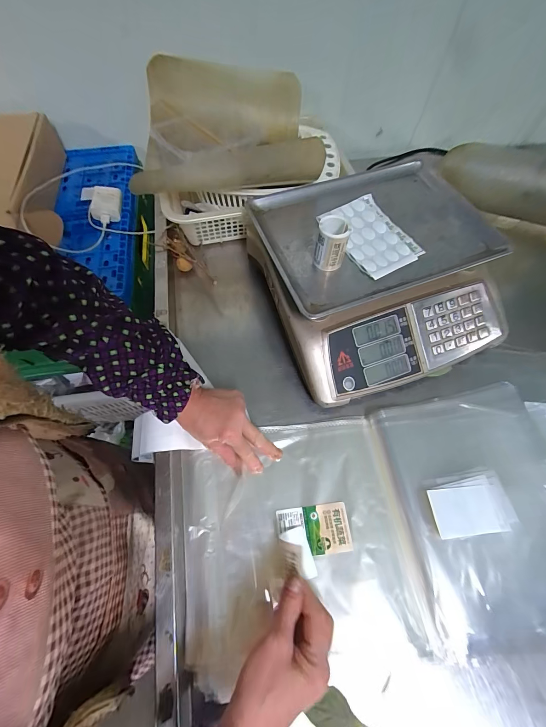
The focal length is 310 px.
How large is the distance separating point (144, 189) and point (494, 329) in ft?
1.908

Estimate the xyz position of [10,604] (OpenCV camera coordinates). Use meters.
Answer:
(-0.139, 0.128, 0.163)

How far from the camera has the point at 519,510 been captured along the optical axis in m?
0.404

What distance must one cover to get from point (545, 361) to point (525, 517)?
0.259 meters

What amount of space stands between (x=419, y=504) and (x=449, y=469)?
0.229ft

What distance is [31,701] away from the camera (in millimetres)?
173

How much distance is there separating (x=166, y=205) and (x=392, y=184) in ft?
1.277

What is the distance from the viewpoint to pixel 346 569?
37.2 centimetres

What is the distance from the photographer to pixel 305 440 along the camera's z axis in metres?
0.441

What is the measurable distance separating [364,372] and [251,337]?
19.6 cm

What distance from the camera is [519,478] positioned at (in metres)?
0.418

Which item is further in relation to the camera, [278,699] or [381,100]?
[381,100]

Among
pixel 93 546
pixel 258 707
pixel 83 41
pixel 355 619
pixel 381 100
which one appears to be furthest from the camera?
pixel 381 100

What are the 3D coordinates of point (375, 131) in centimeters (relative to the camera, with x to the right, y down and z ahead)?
(24.0, -54.6, 72.1)

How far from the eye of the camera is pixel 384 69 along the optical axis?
0.597 metres

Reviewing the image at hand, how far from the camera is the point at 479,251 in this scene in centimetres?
46.6

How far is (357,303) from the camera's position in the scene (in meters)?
0.407

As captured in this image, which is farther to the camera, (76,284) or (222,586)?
(222,586)

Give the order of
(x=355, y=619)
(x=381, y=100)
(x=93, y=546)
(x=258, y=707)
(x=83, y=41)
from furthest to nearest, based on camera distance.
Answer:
(x=381, y=100), (x=83, y=41), (x=355, y=619), (x=93, y=546), (x=258, y=707)

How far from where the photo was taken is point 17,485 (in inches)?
7.81

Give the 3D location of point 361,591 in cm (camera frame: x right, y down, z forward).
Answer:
(10.4, 26.9, 36.2)

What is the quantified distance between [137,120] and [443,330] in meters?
0.799

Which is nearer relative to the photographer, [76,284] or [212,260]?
[76,284]
